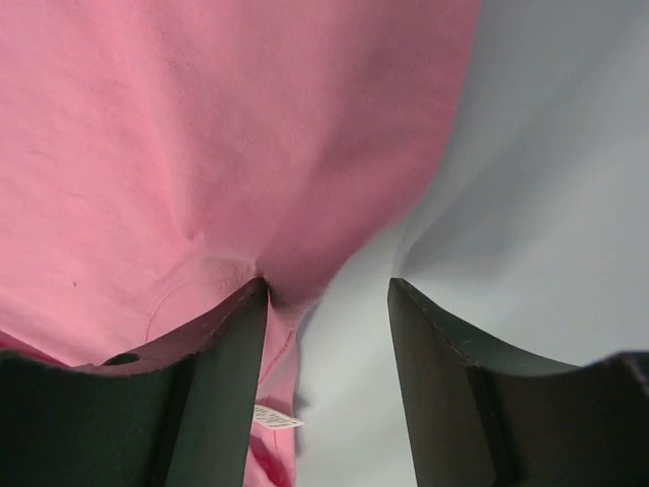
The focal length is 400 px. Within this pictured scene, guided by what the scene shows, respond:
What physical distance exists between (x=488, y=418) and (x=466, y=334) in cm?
2.6

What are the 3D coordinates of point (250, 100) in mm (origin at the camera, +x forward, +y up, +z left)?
(123, 45, 24)

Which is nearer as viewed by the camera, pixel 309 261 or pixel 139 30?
pixel 139 30

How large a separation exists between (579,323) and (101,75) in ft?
0.637

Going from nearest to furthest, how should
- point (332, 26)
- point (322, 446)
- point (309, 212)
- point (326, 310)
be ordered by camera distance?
point (332, 26), point (309, 212), point (326, 310), point (322, 446)

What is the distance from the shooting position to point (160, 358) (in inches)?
2.75

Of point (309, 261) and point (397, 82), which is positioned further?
point (309, 261)

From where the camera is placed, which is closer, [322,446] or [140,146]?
[140,146]

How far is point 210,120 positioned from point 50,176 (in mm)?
85

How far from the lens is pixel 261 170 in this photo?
0.443 feet

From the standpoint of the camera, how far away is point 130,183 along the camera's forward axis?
0.155 meters

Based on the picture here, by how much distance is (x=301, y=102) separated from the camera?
0.120 meters

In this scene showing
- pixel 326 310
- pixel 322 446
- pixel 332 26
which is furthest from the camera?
pixel 322 446

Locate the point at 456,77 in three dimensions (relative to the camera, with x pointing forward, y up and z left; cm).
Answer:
(11.0, 4.7, -3.6)

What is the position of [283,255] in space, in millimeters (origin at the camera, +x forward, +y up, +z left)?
(150, -3, 17)

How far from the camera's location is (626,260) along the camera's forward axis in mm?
134

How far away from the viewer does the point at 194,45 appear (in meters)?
0.117

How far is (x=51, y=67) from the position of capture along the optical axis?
5.22 inches

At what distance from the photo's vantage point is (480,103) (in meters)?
0.113

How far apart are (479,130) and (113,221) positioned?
0.150 metres

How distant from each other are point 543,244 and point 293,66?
0.330 ft

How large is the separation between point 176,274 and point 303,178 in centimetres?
8.0

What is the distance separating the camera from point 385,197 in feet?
0.433
